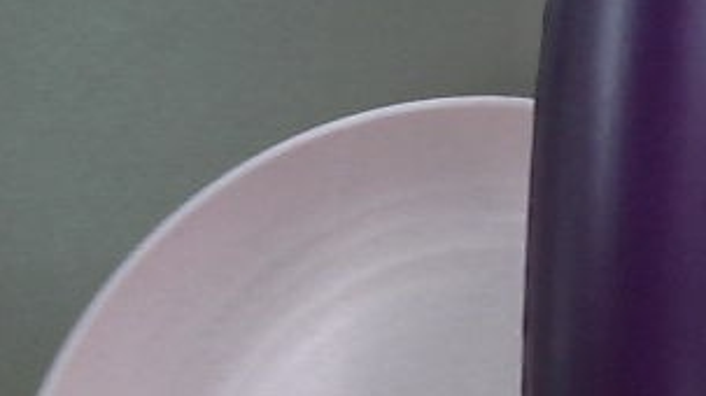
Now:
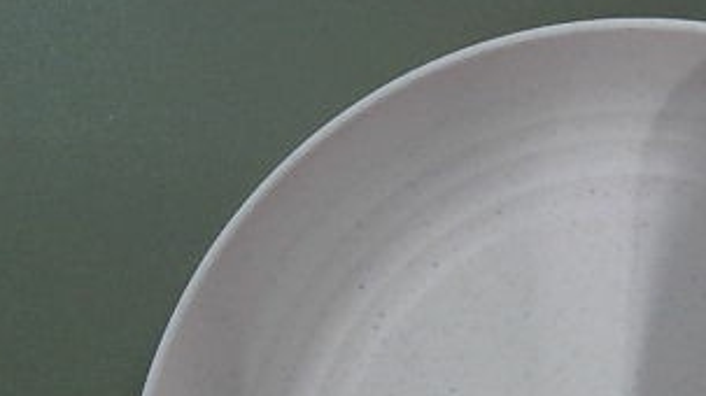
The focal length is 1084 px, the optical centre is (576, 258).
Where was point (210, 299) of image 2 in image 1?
out of view
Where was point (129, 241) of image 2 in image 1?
[36, 358]
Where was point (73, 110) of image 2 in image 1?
out of view
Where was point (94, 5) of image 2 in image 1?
[9, 150]
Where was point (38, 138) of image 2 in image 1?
out of view
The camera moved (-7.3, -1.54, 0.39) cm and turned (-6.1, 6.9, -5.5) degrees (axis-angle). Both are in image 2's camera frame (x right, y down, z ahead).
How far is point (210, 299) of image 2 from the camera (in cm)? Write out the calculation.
Match in image 1: out of view, so can't triangulate
Depth ≈ 25.0 cm
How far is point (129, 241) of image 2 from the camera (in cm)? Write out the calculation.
Match in image 1: (36, 358)
Lens distortion: small
Without the rotation = (36, 358) rotated by (6.1, -6.9, 5.5) degrees = (-139, 183)
Shift in x = -139 − 129 = -268 px
Pixels from centre = -139 − 576 = -715 px
Depth = (focal length × move right − pixels from centre × move ahead) ÷ shift = (1084 × (-7.3) − (-715) × 0.39) ÷ (-268) = (-7913.2 − (-278.85)) ÷ (-268) = -7634.35 ÷ (-268) = 28.5 cm
